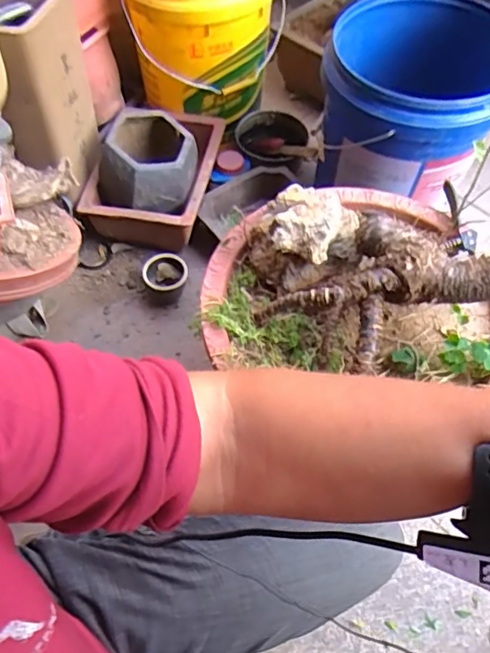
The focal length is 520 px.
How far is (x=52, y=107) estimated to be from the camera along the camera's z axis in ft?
3.114

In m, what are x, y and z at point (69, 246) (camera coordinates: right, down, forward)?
(-0.286, -0.129, 0.854)

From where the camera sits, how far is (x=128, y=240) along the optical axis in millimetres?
1111

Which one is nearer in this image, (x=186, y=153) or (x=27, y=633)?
(x=27, y=633)

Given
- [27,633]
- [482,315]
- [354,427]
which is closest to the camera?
[27,633]

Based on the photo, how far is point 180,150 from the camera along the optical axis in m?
1.004

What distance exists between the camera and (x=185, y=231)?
3.518ft

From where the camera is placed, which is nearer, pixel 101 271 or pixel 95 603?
pixel 95 603

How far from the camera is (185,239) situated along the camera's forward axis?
1095mm

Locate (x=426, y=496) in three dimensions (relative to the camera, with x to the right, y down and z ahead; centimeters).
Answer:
(9.5, 9.0, 27.4)

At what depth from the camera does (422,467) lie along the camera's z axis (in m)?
0.268

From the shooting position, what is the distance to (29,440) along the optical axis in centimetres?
22.4

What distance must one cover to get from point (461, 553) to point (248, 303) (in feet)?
1.633

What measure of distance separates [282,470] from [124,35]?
4.045 feet

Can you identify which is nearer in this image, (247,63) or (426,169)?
(426,169)

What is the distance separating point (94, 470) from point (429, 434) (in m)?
0.167

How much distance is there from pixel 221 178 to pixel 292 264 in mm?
487

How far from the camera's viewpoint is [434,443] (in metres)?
0.266

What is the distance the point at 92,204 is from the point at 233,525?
2.495ft

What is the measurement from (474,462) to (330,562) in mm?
279

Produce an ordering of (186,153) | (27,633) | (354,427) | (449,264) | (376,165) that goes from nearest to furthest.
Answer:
(27,633) < (354,427) < (449,264) < (376,165) < (186,153)

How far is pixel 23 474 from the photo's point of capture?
0.734 ft

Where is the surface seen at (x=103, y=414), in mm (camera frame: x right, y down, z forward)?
(-68, 42, 245)
